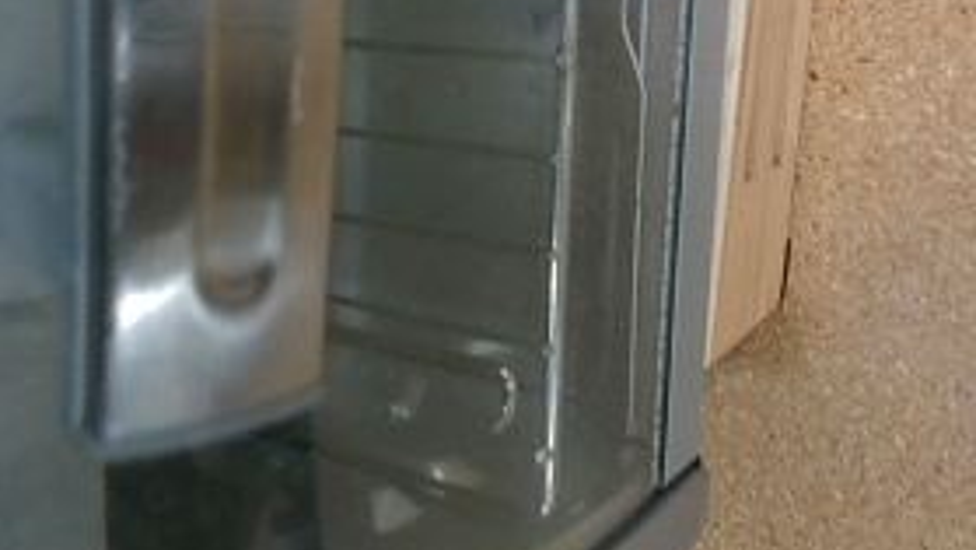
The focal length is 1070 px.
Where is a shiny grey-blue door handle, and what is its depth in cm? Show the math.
Position in the image: (208, 92)
Endpoints: (78, 88), (333, 99)
Span in the image = √((333 - 78)² + (99 - 88)²) = 255 px
Real span ≈ 2.0 cm
Depth = focal length · real span / span in the image = 1070 · 2.0 / 255 = 8.4 cm
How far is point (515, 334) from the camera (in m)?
0.21
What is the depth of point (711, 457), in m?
0.33
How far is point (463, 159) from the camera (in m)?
0.21
